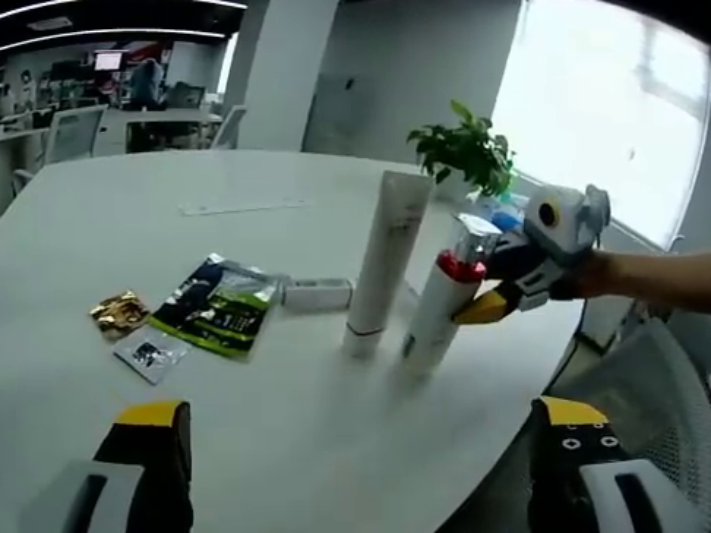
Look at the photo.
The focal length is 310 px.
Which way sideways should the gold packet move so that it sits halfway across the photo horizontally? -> Right.
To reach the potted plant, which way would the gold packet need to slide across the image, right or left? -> Right.
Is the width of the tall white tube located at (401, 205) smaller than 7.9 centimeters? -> Yes.
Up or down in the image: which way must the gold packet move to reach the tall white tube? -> Up.
